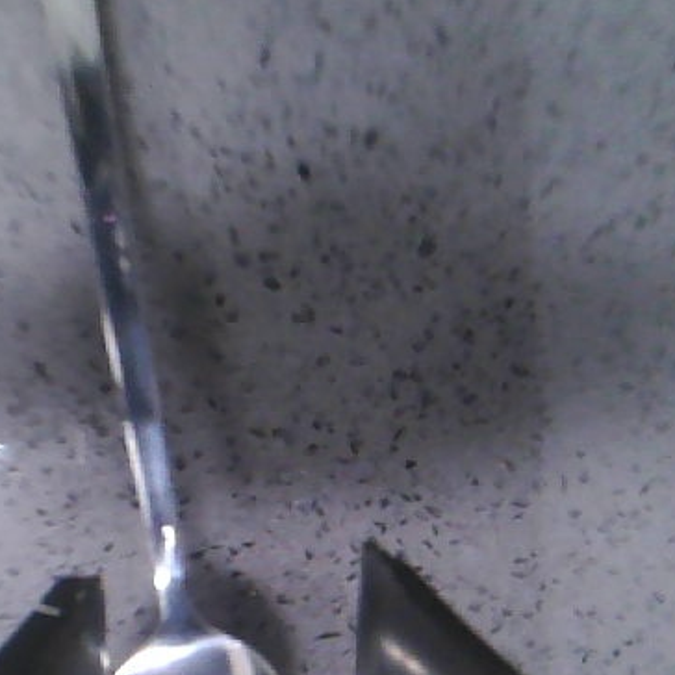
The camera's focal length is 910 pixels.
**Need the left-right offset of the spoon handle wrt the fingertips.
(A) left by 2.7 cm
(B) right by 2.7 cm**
A

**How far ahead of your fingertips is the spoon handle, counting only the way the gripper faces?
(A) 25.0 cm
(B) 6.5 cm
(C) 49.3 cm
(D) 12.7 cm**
B

